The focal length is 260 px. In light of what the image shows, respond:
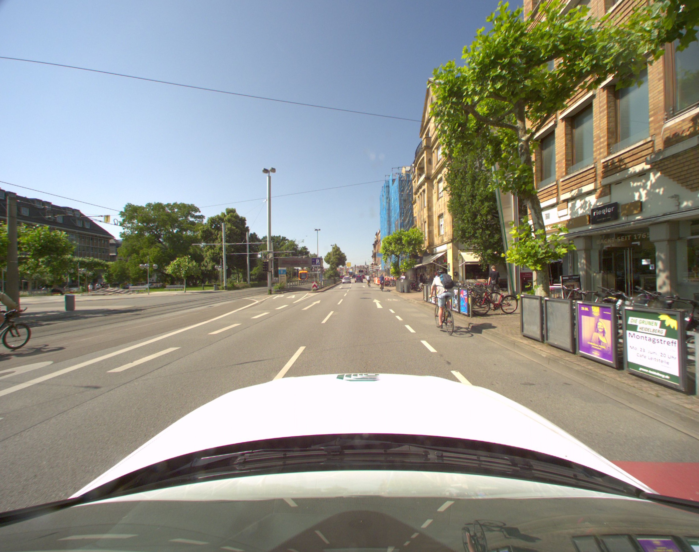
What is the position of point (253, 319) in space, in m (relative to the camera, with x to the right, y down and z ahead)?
(-4.08, 1.79, 10.57)

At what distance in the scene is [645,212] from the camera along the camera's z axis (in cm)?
756

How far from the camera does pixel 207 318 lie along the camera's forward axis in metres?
11.5

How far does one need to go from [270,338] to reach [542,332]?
6409 mm

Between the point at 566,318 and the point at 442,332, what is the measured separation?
291 cm

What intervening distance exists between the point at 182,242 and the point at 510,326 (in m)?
66.1

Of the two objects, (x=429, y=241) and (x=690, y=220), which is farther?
(x=429, y=241)

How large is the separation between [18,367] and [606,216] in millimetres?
16145

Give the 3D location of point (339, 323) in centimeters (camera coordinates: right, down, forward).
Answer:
(-48, 158, 854)

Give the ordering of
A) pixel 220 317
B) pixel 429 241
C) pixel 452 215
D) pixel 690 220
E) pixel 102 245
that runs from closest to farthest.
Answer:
1. pixel 690 220
2. pixel 220 317
3. pixel 452 215
4. pixel 429 241
5. pixel 102 245

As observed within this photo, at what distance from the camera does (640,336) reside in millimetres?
3567

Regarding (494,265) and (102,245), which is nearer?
(494,265)

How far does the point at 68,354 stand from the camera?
20.3ft

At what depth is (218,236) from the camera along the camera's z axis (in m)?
48.6

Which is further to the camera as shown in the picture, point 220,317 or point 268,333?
point 220,317

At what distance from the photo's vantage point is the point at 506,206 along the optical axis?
13.4 metres

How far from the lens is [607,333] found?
4.03m

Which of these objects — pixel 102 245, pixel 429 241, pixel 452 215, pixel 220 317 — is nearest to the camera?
pixel 220 317

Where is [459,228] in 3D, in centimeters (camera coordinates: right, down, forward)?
(778, -335, 1944)

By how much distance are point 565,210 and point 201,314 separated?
17.1 metres

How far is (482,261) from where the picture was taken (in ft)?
62.9

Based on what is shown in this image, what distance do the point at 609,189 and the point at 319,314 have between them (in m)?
11.1

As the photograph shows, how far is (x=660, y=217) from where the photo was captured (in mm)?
6877
